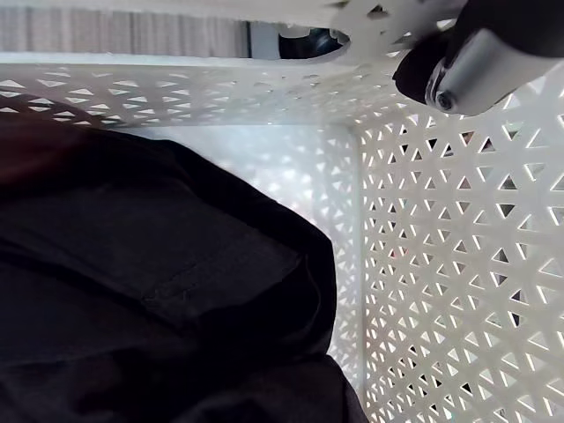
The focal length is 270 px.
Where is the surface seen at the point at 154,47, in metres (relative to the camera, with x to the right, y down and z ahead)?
(-0.026, -0.033, 0.052)

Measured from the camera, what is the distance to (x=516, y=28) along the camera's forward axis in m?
0.033

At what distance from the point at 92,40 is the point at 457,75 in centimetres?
6.4

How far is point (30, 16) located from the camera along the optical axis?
4.4 cm

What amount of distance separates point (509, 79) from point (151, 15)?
0.063 m

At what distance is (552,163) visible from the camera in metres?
0.077

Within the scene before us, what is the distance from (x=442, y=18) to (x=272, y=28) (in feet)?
0.098

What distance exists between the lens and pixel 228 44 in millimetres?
54

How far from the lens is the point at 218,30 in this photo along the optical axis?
2.13 inches

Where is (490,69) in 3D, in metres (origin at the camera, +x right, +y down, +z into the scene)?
(0.029, -0.022, 0.039)

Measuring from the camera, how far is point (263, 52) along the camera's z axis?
5.5 cm

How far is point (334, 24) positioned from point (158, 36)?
3.4cm

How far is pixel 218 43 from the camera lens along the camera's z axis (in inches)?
2.12

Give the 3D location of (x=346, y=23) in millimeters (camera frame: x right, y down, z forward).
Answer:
(10, -33, 45)

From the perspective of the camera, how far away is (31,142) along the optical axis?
0.249 ft

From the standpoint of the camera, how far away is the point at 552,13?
4.7 cm

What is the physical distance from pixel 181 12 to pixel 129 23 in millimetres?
12

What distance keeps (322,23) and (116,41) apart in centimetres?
3.8
